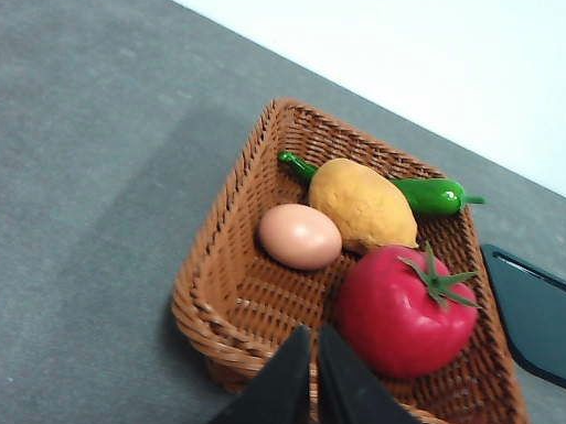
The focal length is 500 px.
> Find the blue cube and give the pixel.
no blue cube in view
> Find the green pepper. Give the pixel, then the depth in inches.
[427, 192], 16.3 inches
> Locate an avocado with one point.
not in view
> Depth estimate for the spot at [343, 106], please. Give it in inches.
26.6 inches
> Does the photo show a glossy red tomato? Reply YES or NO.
YES
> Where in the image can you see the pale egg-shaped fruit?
[298, 237]
